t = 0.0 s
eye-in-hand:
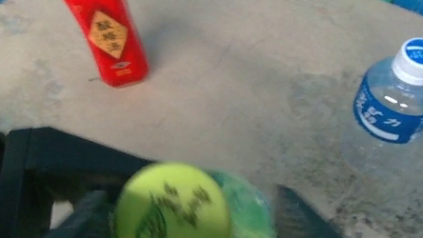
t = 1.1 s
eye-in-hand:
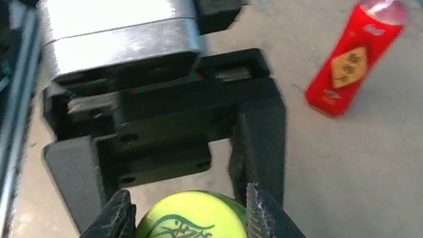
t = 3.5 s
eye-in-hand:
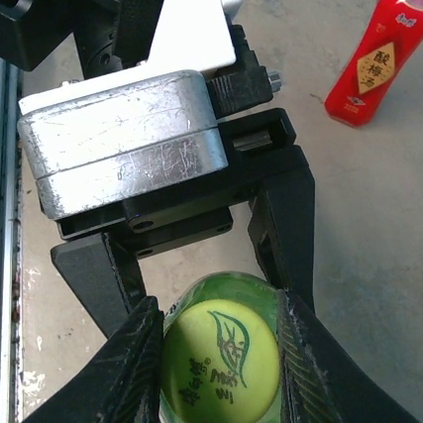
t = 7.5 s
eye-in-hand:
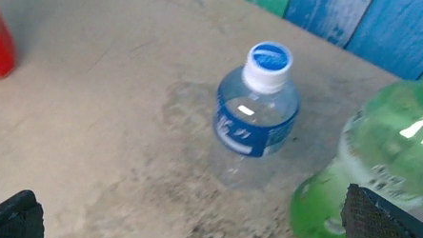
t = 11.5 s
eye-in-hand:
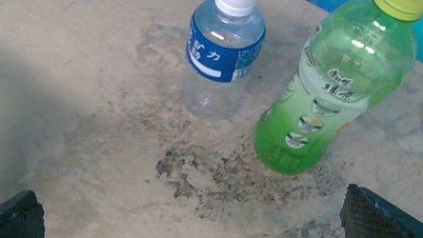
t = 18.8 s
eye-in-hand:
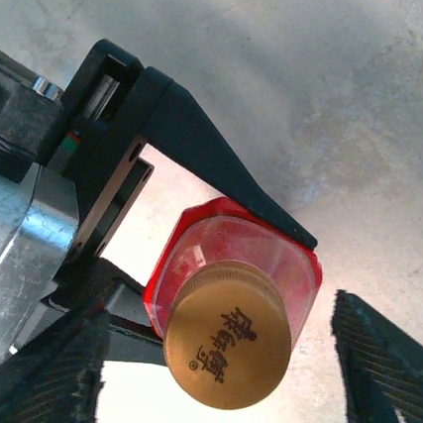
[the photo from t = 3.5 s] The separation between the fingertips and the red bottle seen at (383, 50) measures 38.8 centimetres.
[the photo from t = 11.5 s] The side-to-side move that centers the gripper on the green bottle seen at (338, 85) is 9.5 centimetres right.
